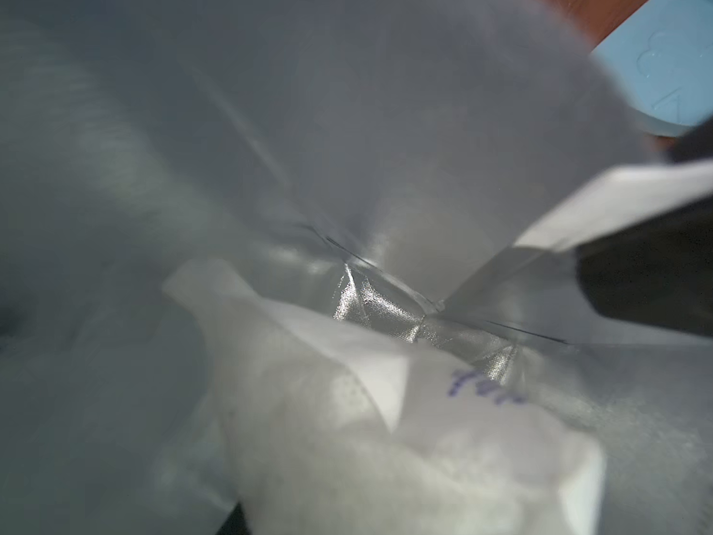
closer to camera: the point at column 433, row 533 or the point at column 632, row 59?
The point at column 433, row 533.
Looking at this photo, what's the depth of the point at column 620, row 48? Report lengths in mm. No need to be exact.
Around 293mm.
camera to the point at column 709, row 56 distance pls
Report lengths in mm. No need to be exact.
Around 276mm.
